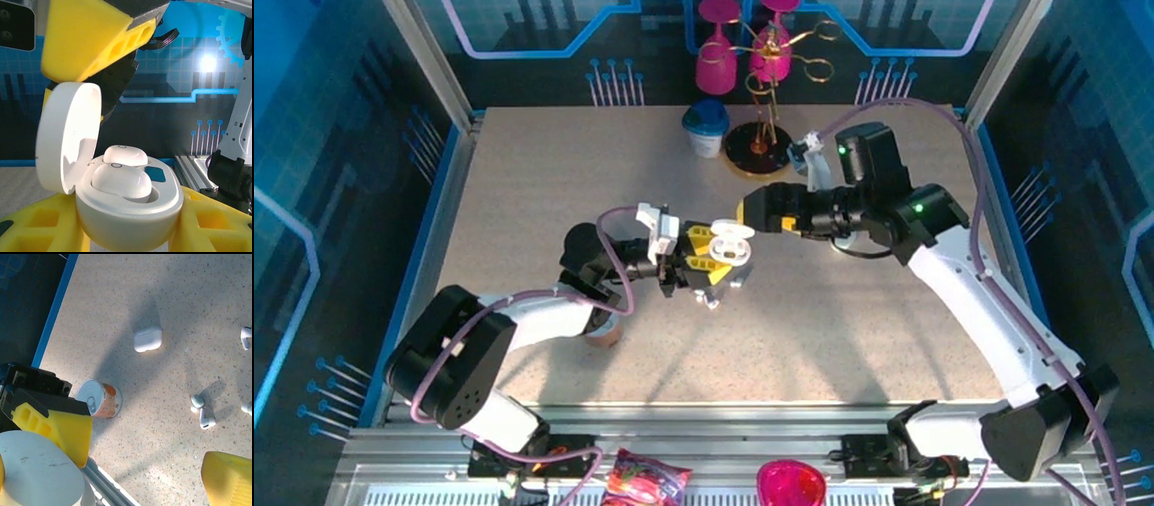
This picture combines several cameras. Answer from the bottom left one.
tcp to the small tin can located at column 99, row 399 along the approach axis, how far approx. 299 millimeters
